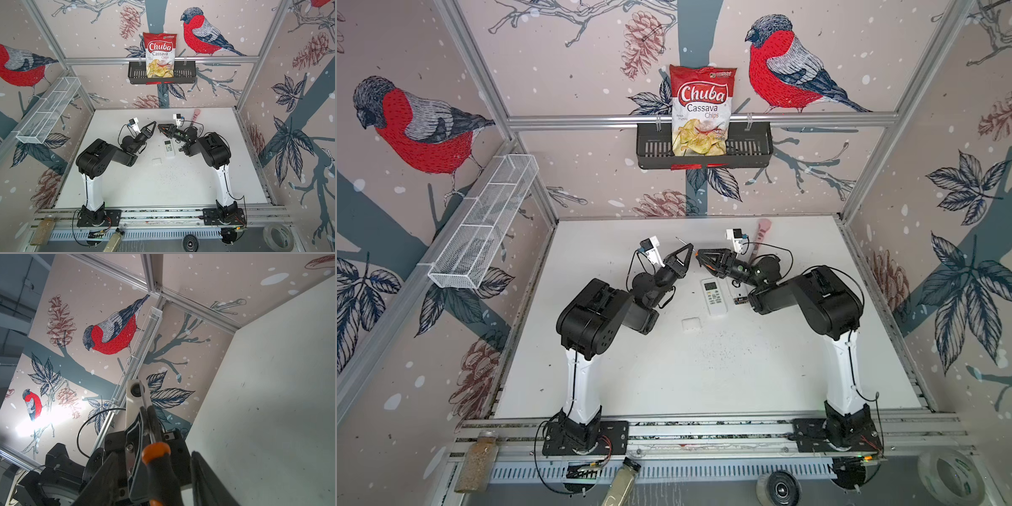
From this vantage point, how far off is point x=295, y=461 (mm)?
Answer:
206
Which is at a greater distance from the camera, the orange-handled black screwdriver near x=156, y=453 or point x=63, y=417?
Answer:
point x=63, y=417
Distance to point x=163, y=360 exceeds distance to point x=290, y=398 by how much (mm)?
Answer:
438
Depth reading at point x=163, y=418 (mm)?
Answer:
709
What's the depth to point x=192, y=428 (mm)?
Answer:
623
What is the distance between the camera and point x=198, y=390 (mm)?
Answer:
700
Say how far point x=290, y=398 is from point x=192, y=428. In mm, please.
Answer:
417
